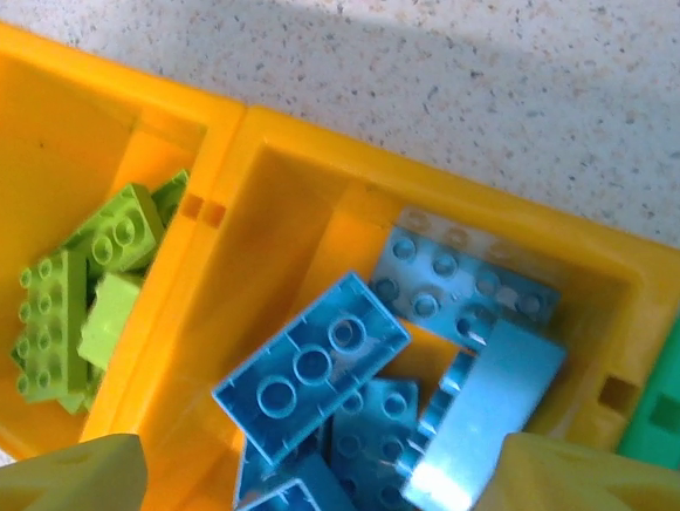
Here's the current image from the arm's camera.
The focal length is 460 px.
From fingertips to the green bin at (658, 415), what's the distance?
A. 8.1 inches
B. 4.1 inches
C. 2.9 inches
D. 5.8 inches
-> C.
